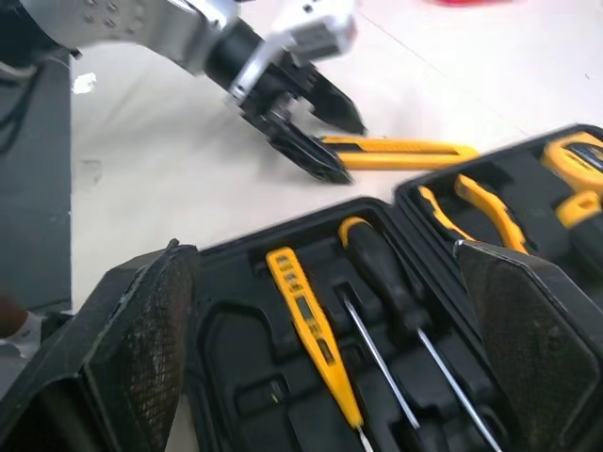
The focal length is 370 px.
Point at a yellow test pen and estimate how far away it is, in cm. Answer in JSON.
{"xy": [311, 330], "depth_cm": 20.3}
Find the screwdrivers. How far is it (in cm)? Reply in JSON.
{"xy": [382, 273], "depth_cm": 21.7}
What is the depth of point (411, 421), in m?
0.170
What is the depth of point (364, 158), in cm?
30.0
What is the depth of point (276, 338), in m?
0.200
